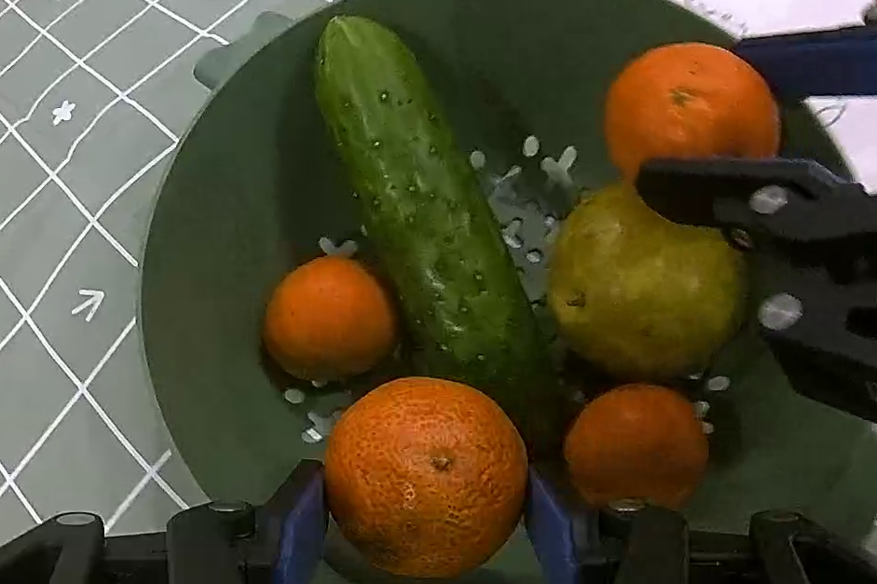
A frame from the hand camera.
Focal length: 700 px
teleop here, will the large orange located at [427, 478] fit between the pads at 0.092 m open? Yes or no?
Yes.
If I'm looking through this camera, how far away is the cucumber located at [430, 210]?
~19.3 cm.
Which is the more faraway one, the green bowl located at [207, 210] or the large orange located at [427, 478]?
The green bowl.
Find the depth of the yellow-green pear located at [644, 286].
~18.3 cm.
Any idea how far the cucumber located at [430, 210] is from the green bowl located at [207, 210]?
~6.4 cm.
